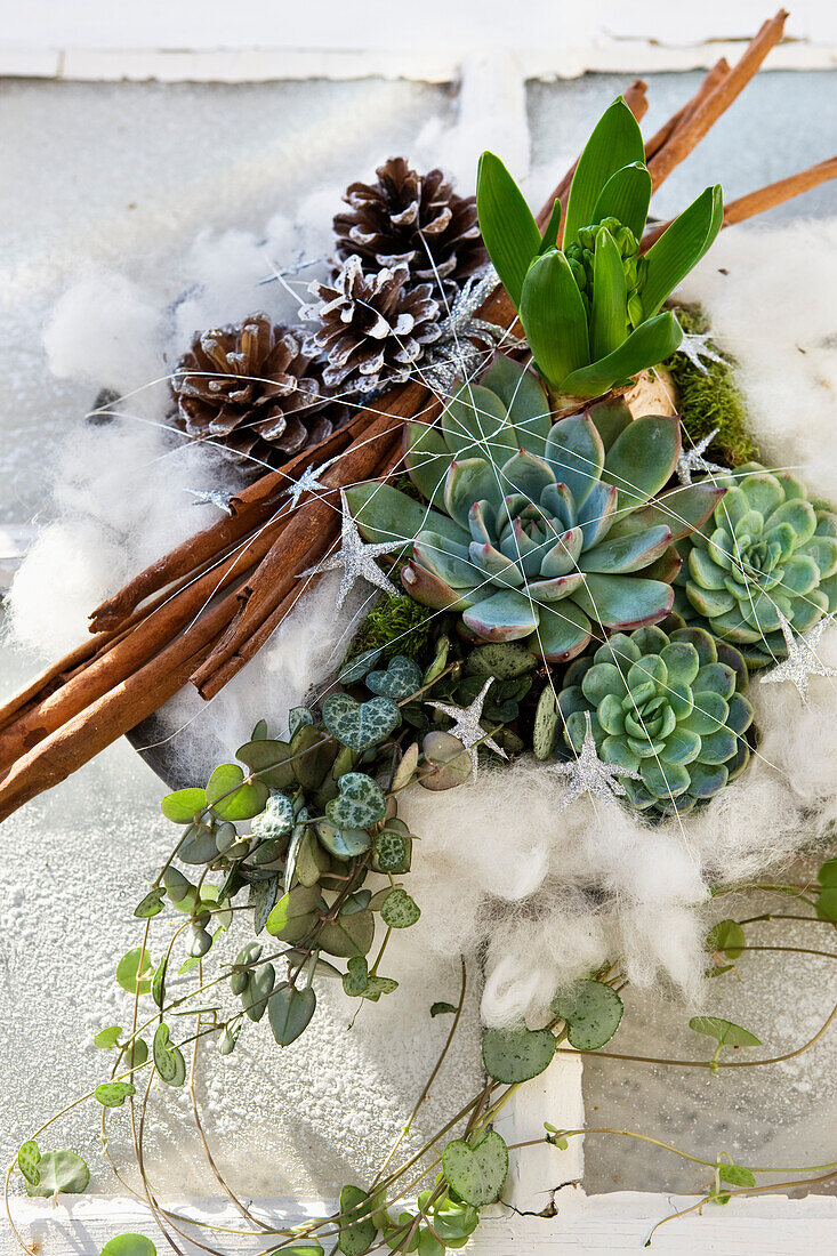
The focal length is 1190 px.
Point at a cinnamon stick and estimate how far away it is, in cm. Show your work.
Location: (224, 530)
Edges: (90, 630), (370, 415)
Apparent size = √((370 − 90)² + (630 − 415)²) = 353 px
Real size ≈ 11.9 cm
Depth = focal length × real size ÷ apparent size = 1190 × 11.9 ÷ 353 = 40.1 cm
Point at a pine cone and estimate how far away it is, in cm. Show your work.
Location: (252, 392)
Edges: (182, 359), (334, 428)
Apparent size = √((334 − 182)² + (428 − 359)²) = 167 px
Real size ≈ 5.9 cm
Depth = focal length × real size ÷ apparent size = 1190 × 5.9 ÷ 167 = 42.0 cm
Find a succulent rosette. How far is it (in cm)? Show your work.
Location: (539, 515)
Edges: (347, 492), (698, 526)
Apparent size = √((698 − 347)² + (526 − 492)²) = 353 px
Real size ≈ 11.5 cm
Depth = focal length × real size ÷ apparent size = 1190 × 11.5 ÷ 353 = 38.8 cm
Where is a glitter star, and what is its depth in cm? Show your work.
Location: (356, 560)
Edges: (340, 489), (360, 578)
Apparent size = √((360 − 340)² + (578 − 489)²) = 91 px
Real size ≈ 3.0 cm
Depth = focal length × real size ÷ apparent size = 1190 × 3.0 ÷ 91 = 39.2 cm
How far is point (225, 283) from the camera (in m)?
0.47
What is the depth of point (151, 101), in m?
0.56
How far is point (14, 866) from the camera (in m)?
0.46
